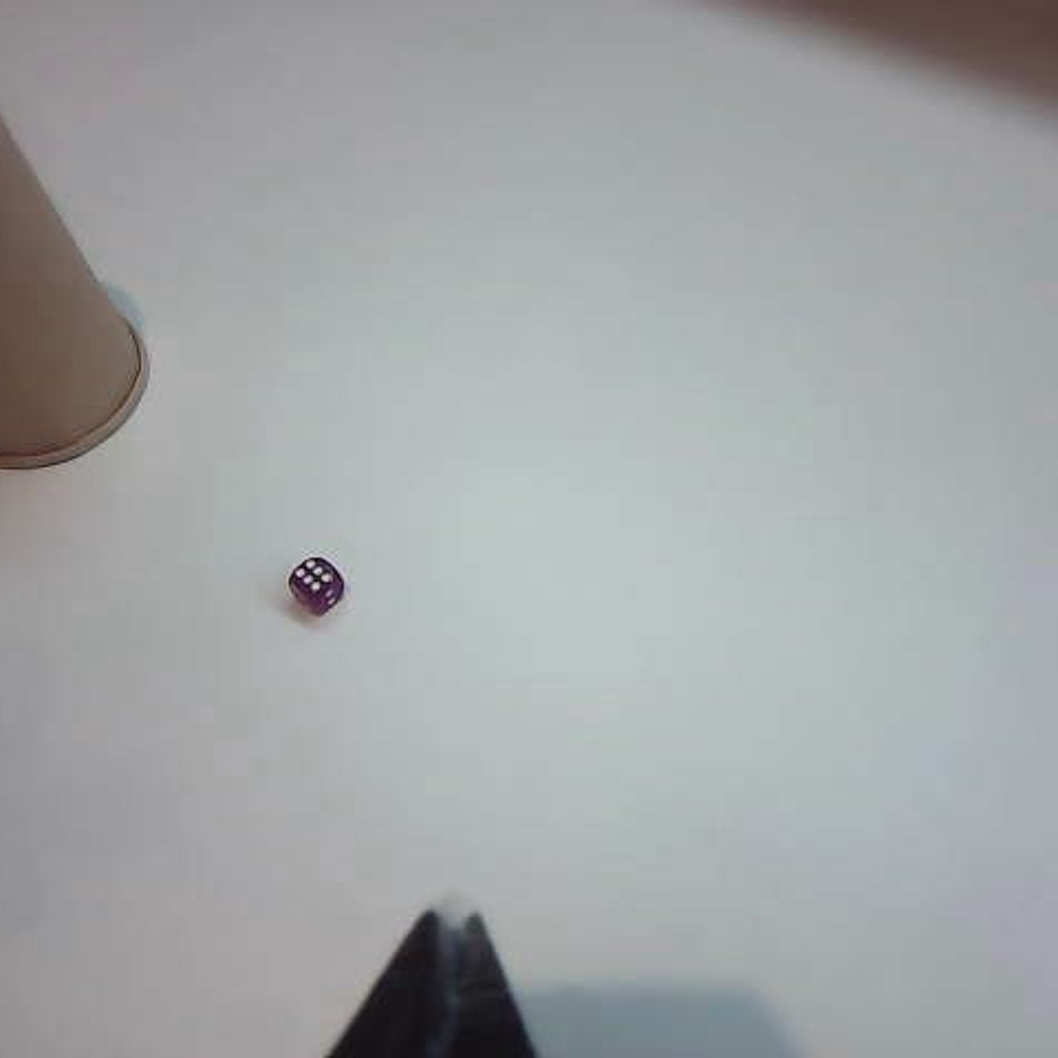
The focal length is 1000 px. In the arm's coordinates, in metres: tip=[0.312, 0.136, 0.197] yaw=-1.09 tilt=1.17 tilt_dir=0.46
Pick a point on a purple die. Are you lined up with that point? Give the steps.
Purple die: at (316, 583)
Where the gripper would land, going straight down: below the picture
Offset right in the picture ≈ -0.052 m
Offset up in the picture ≈ 0.127 m
Picture right, in the arm's axes = (cos(yaw), sin(yaw)) = (cos(-1.09), sin(-1.09)) = (0.462, -0.887)
Picture up, in the arm's axes = (-sin(yaw), cos(yaw)) = (0.887, 0.462)
Move = offset right × picture right + offset up × picture up = -0.052 × (0.462, -0.887) + 0.127 × (0.887, 0.462) = (0.089, 0.105) m
Goal = tip + move = (0.312, 0.136) + (0.089, 0.105) = (0.401, 0.241) m
Length of the move = √(0.089² + 0.105²) = 0.138 m
Lined up (within 0.02 m)? 0.138 ≥ 0.02, so no
